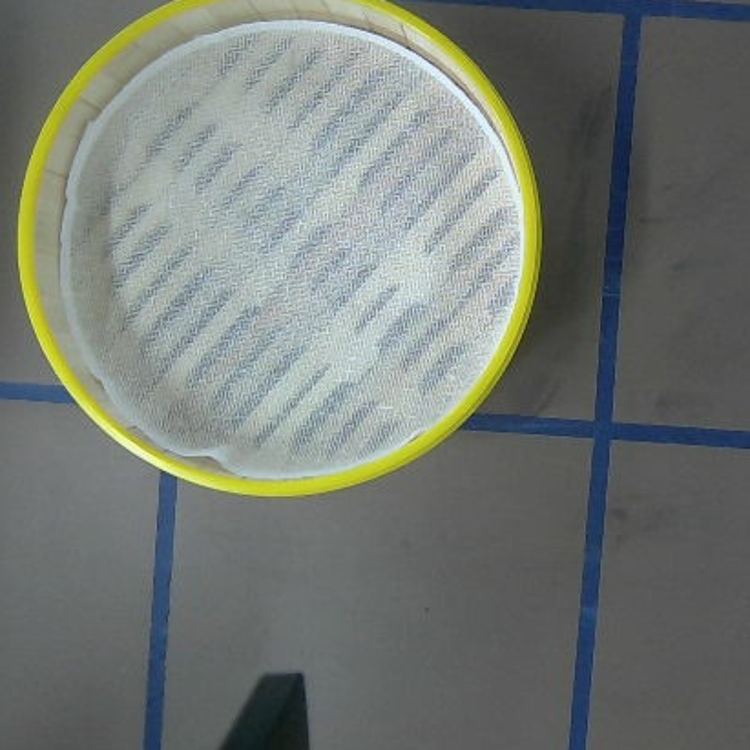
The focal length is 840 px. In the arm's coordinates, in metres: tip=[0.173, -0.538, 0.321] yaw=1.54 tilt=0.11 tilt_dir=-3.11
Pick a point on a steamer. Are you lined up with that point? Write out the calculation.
Steamer: at (528, 285)
Where the gripper would land: (523, 486)
Offset right in the image ≈ 0.002 m
Offset up in the image ≈ 0.102 m
Image right, in the arm's axes = (cos(yaw), sin(yaw)) = (cos(1.54), sin(1.54)) = (0.031, 1.000)
Image up, in the arm's axes = (-sin(yaw), cos(yaw)) = (-1.000, 0.031)
Move = offset right × image right + offset up × image up = 0.002 × (0.031, 1.000) + 0.102 × (-1.000, 0.031) = (-0.102, 0.005) m
New position = tip + move = (0.173, -0.538) + (-0.102, 0.005) = (0.071, -0.533) m
Length of the move = √((-0.102)² + 0.005²) = 0.102 m
Lined up (within 0.02 m)? 0.102 ≥ 0.02, so no
